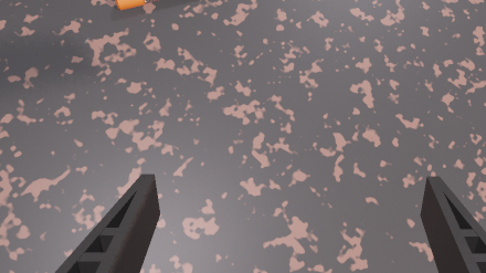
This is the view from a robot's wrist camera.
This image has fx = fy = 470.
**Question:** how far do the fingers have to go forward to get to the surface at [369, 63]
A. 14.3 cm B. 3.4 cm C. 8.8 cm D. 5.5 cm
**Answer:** A

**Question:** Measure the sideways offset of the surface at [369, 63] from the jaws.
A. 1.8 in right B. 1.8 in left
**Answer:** A

